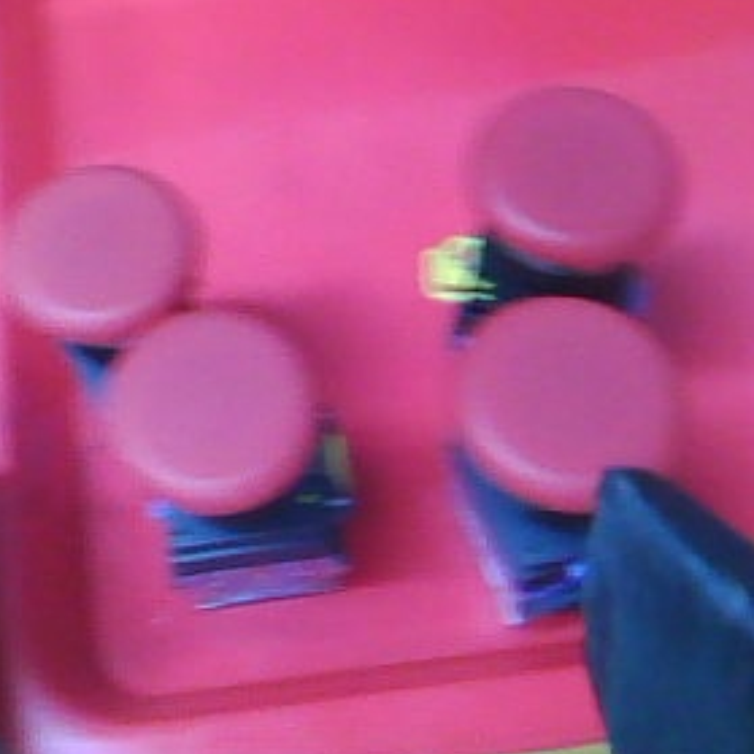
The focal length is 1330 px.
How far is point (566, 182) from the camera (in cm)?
24.4
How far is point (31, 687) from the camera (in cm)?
25.7
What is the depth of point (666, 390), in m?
0.222
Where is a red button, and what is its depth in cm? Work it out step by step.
Pixel: (563, 374)
Edges: (460, 405), (674, 405)
Apparent size = 674 - 460 = 214 px
Physical size ≈ 3.4 cm
Distance = focal length * physical size / apparent size = 1330 * 3.4 / 214 = 21.1 cm
